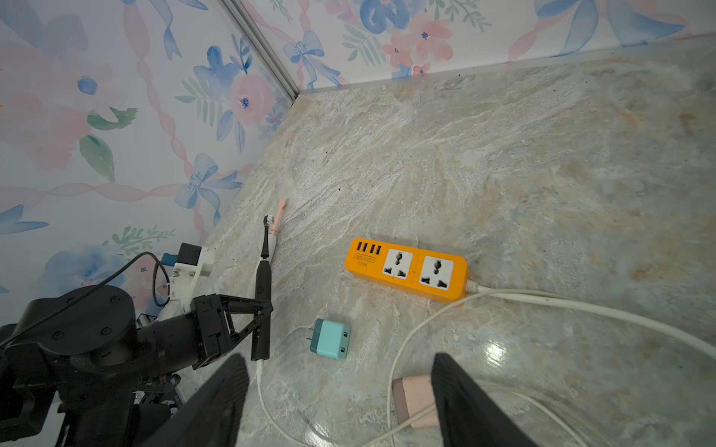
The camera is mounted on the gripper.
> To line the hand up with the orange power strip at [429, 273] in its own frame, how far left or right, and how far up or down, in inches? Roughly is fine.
The gripper should go 4 inches to the right and 4 inches down.
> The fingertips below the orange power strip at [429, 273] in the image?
Yes.
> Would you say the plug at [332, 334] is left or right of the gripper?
Going by the photo, left.
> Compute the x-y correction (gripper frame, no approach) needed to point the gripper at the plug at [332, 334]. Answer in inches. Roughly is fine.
The in-plane displacement from the gripper axis to the plug at [332, 334] amounts to 1 inch to the left and 7 inches down.
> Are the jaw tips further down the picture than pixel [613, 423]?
No.
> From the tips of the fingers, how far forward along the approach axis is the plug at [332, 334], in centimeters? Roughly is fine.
Close to 17 centimeters.
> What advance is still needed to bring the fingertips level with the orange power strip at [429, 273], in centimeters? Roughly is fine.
18 centimeters along the approach axis.
